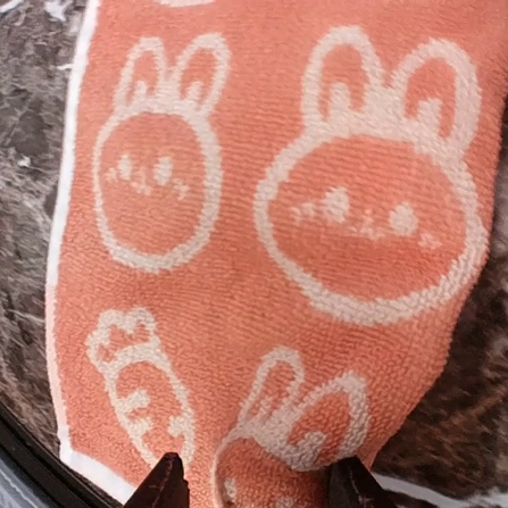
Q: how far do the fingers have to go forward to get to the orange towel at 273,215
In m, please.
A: 0.031 m
